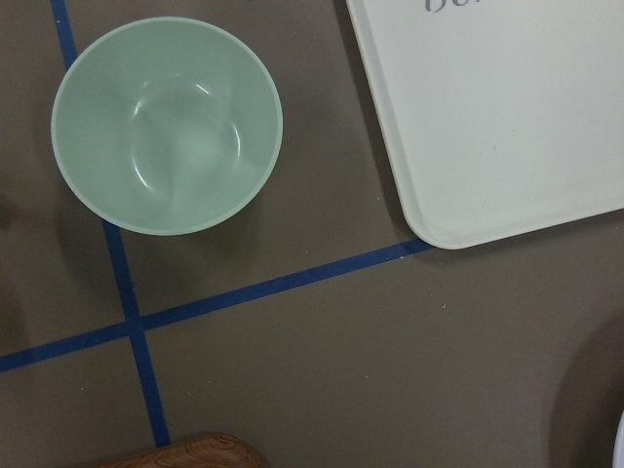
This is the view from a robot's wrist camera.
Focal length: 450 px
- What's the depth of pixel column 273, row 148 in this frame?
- 26.9 cm
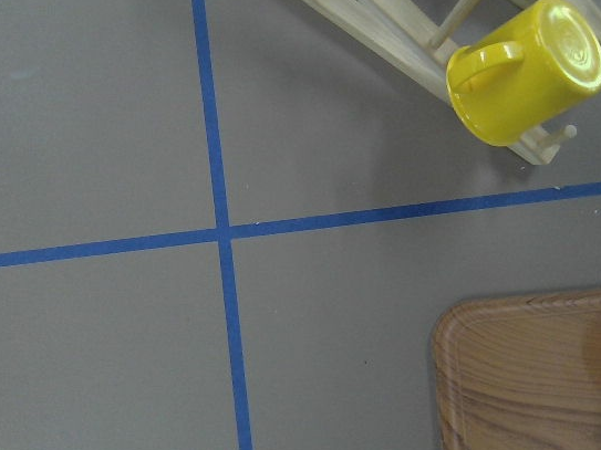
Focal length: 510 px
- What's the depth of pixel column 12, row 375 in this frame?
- 38.0 cm
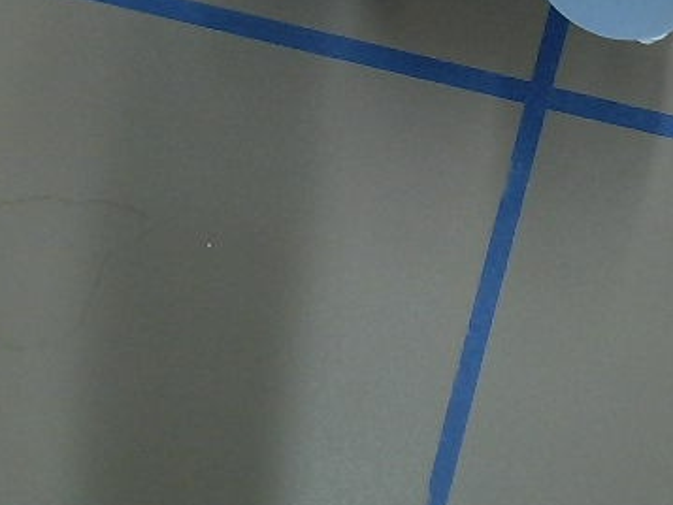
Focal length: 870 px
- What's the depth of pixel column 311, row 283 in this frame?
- 38.7 cm
